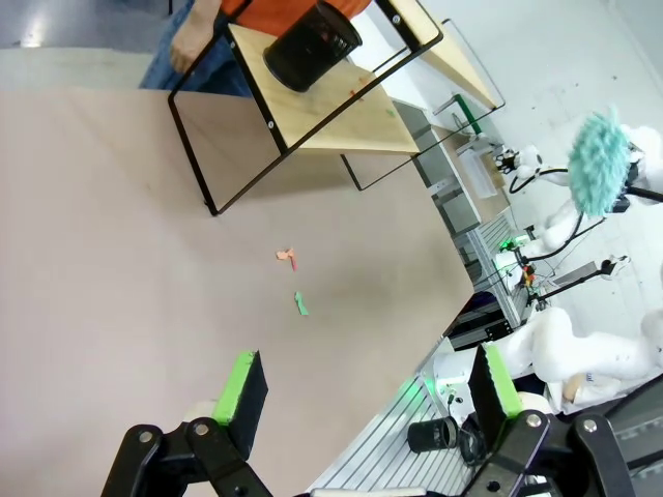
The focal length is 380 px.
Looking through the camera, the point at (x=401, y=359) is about 0.68 meters away.
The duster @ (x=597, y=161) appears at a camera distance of 0.36 meters.
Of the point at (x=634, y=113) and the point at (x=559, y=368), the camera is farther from the point at (x=634, y=113).
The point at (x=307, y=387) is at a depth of 0.49 meters.
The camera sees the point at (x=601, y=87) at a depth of 2.92 meters.
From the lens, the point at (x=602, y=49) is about 2.80 meters away.
